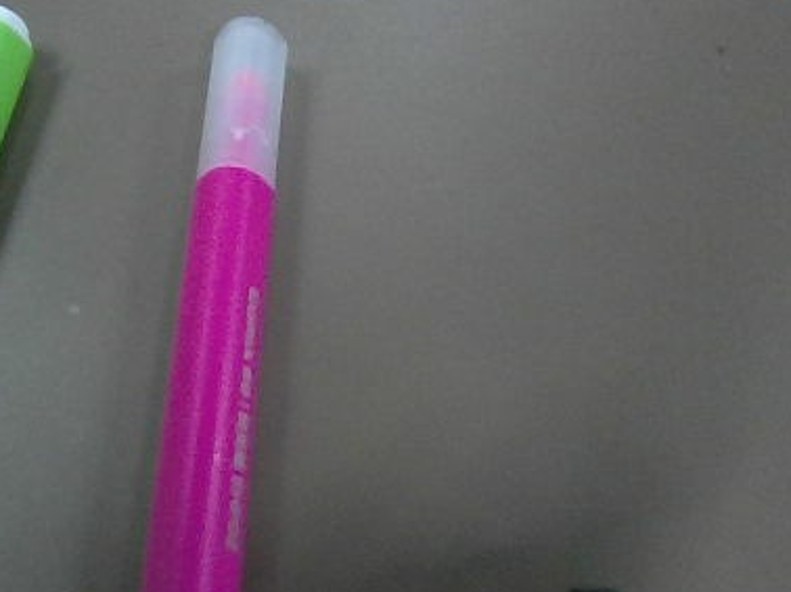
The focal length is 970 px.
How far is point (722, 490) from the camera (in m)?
0.167
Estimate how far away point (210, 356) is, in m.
0.166
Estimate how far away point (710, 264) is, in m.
0.185
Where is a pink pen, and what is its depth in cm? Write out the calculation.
Location: (195, 536)
Edge pixels: (169, 381), (257, 389)
Apparent span = √((257 - 169)² + (389 - 381)²) = 88 px
Physical span ≈ 1.5 cm
Depth = focal length · physical span / apparent span = 970 · 1.5 / 88 = 16.5 cm
